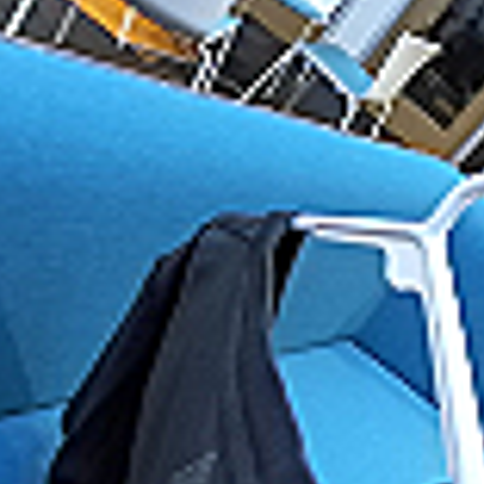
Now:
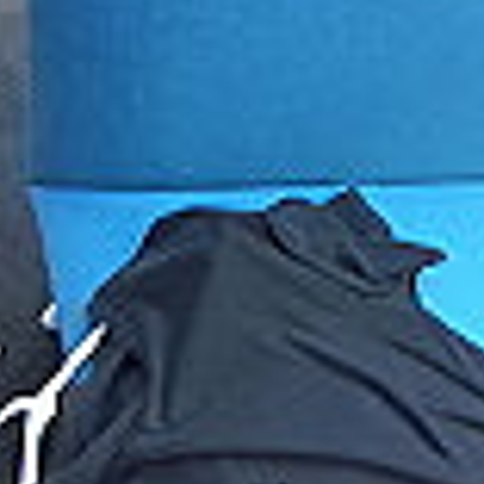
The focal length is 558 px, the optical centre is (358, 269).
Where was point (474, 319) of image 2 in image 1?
out of view
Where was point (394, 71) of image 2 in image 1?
out of view
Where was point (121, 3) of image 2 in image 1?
out of view
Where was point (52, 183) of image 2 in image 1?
out of view
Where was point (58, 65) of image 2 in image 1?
out of view
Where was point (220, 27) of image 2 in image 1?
out of view
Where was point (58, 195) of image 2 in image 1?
out of view
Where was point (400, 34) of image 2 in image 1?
out of view
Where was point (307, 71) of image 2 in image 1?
out of view
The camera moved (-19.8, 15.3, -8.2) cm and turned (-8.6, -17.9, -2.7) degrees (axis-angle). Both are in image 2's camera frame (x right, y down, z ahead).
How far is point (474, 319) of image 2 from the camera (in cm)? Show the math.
Match in image 1: out of view, so can't triangulate
Estimated depth ≈ 63.1 cm
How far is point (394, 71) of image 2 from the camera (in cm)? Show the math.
Match in image 1: out of view, so can't triangulate
Estimated depth ≈ 57.4 cm
